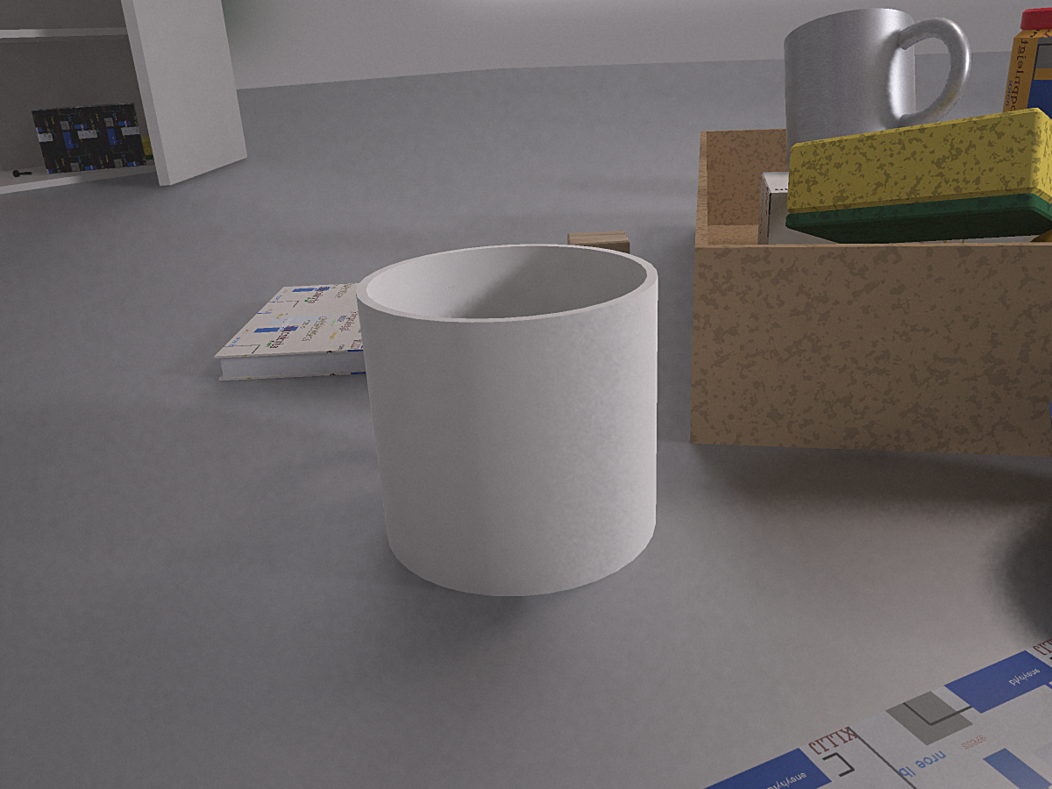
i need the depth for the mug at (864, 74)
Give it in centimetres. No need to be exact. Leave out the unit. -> 46
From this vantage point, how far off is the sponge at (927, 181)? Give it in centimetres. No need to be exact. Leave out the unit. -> 33
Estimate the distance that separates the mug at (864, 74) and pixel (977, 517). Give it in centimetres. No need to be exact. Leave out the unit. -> 30
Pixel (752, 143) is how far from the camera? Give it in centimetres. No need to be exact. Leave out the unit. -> 65
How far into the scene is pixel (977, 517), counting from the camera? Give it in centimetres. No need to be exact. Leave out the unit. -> 26
